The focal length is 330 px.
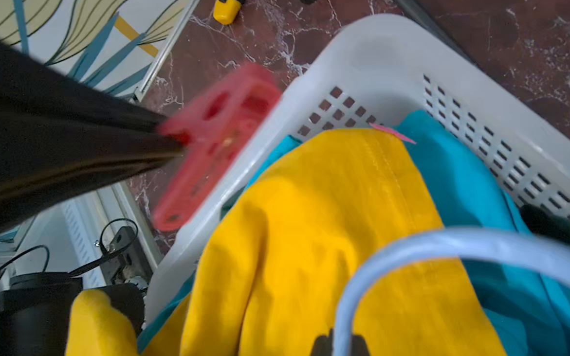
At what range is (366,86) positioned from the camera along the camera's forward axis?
0.649 ft

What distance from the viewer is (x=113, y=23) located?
1.666 feet

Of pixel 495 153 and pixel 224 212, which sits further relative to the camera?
pixel 224 212

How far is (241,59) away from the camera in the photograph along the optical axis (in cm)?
38.6

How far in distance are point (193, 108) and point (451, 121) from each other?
0.480 ft

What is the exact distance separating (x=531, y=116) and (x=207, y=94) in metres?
0.128

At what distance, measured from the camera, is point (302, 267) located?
0.573 ft

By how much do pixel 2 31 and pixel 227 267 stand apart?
460 mm

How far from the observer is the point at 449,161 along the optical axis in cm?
17.7

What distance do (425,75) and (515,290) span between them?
11.0 centimetres

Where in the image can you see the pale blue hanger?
(509,252)

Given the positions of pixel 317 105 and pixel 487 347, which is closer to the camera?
pixel 487 347

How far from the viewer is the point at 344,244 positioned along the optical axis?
164 millimetres

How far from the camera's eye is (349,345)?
83 mm

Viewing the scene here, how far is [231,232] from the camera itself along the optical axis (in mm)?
187

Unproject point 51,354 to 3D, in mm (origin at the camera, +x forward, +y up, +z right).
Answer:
(317, -138, -191)

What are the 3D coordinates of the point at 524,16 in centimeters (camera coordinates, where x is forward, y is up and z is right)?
(21.1, 11.1, 17.6)

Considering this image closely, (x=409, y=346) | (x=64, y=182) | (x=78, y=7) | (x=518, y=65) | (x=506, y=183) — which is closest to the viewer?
(x=64, y=182)
